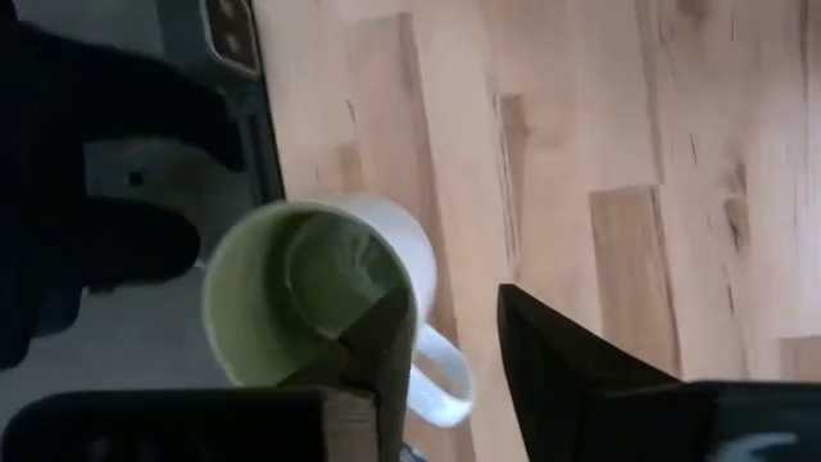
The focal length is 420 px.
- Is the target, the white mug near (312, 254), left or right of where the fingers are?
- Left for the white mug near (312, 254).
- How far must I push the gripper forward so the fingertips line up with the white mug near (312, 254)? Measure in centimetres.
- Roughly 14.3cm ahead of the tips.
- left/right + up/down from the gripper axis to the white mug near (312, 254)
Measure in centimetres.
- It's 7.8cm to the left and 5.0cm down.
